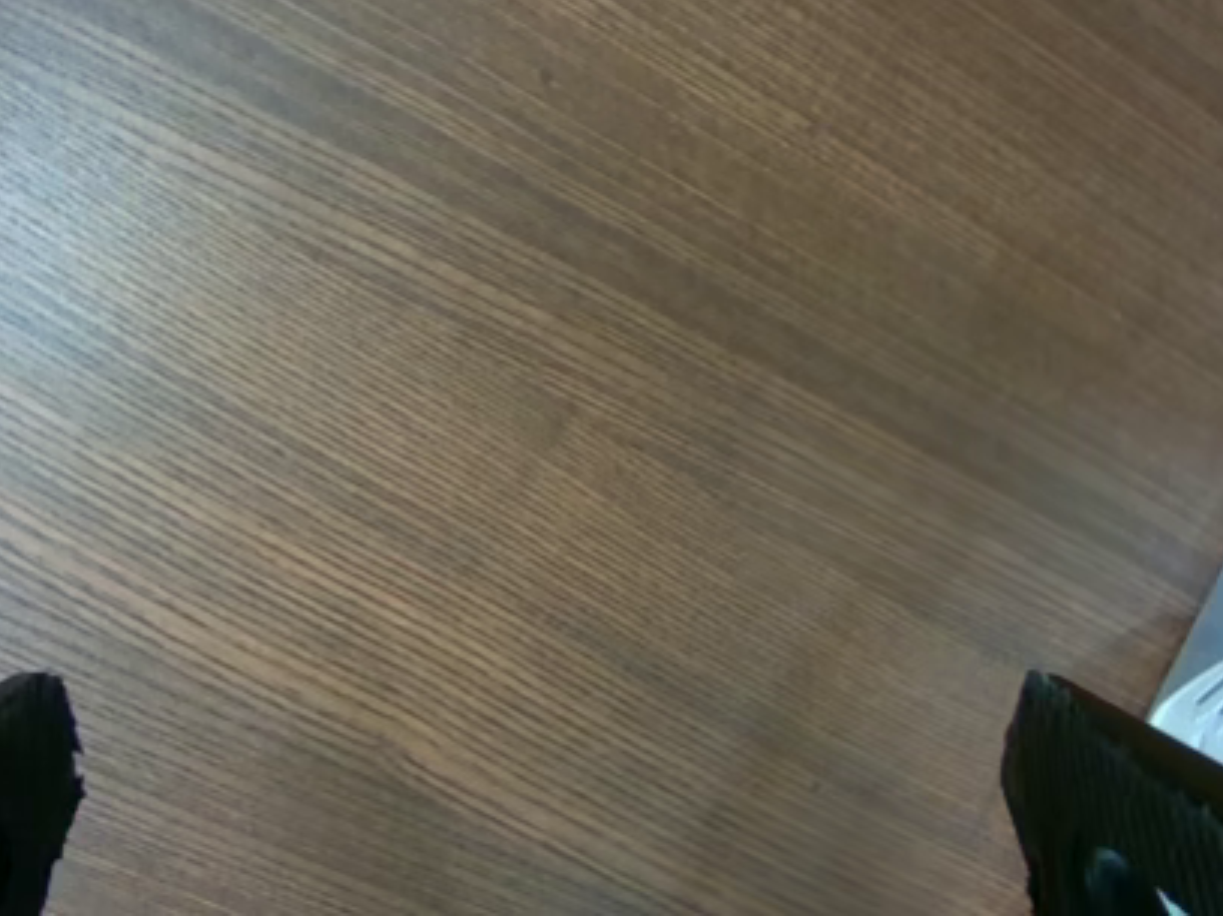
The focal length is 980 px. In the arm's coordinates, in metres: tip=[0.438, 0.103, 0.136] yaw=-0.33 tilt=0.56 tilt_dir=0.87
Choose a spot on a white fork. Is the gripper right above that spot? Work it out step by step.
White fork: pixel (1221, 722)
Going straight down, the gripper lands at: (406, 553)
Error right in the image ~ 0.245 m
Error up in the image ~ -0.055 m
Image right, in the arm's axes = (cos(yaw), sin(yaw)) = (cos(-0.33), sin(-0.33)) = (0.946, -0.324)
Image up, in the arm's axes = (-sin(yaw), cos(yaw)) = (0.324, 0.946)
Move = error right * image right + error up * image up = 0.245 * (0.946, -0.324) + (-0.055) * (0.324, 0.946) = (0.214, -0.131) m
Target = tip + move = (0.438, 0.103) + (0.214, -0.131) = (0.652, -0.028) m
Distance to move = sqrt(0.214**2 + (-0.131)**2) = 0.251 m
Lined up (within 0.02 m)? 0.251 >= 0.02, so no
